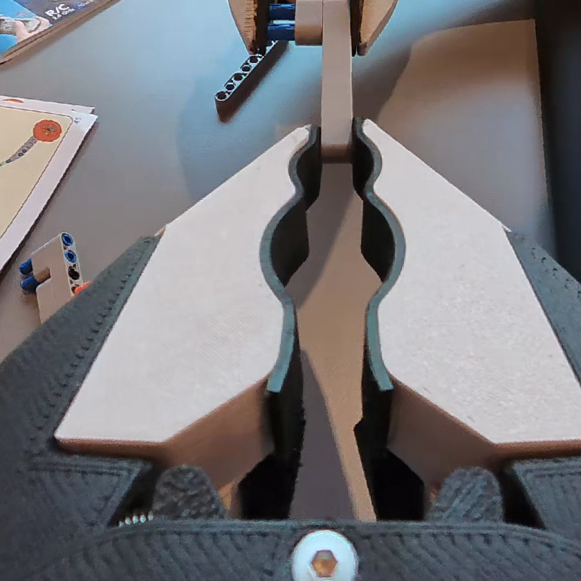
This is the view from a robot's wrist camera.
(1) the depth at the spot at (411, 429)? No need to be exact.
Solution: 7 cm
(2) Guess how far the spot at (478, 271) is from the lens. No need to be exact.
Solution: 9 cm
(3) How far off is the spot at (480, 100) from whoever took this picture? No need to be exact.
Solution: 29 cm
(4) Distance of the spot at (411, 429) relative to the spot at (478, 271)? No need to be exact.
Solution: 3 cm
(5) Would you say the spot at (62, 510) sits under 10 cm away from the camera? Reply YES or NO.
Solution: YES
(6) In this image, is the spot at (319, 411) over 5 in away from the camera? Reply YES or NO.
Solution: YES
